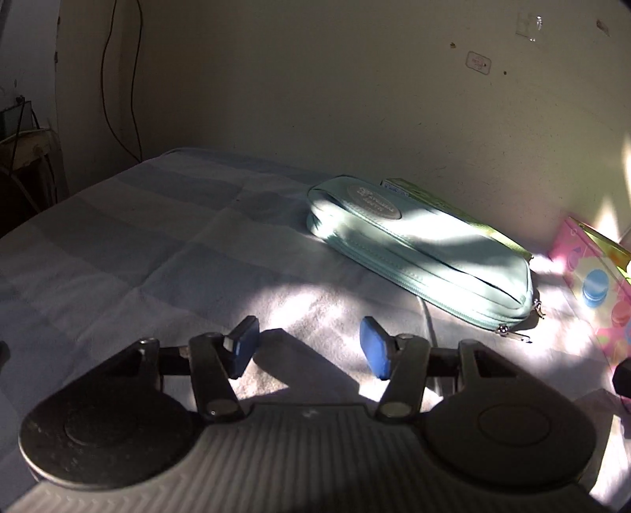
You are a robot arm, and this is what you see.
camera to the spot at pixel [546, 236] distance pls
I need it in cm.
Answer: 35.4 cm
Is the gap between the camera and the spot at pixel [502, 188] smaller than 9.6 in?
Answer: No
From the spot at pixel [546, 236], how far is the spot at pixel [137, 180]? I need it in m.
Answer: 0.589 m
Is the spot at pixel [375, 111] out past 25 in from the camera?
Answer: No
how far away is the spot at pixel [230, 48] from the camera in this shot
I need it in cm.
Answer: 33.3 cm
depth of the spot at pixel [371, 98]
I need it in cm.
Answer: 33.6 cm
